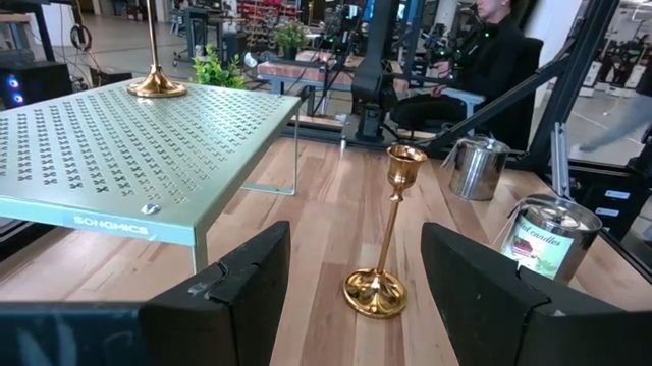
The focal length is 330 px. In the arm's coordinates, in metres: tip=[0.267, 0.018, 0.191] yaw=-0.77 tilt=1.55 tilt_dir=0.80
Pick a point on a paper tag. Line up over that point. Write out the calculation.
Paper tag: at (535, 247)
Spot straight below the gripper: below the image
Error right in the image ≈ 0.228 m
Error up in the image ≈ 0.216 m
Image right, in the arm's axes = (cos(yaw), sin(yaw)) = (cos(-0.77), sin(-0.77)) = (0.718, -0.696)
Image up, in the arm's axes = (-sin(yaw), cos(yaw)) = (0.696, 0.718)
Move = error right × image right + error up × image up = 0.228 × (0.718, -0.696) + 0.216 × (0.696, 0.718) = (0.314, -0.004) m
Goal = tip + move = (0.267, 0.018) + (0.314, -0.004) = (0.581, 0.014) m
Distance to move = √(0.314² + (-0.004)²) = 0.314 m
Lined up to begin with (within 0.02 m)? 0.314 ≥ 0.02, so no
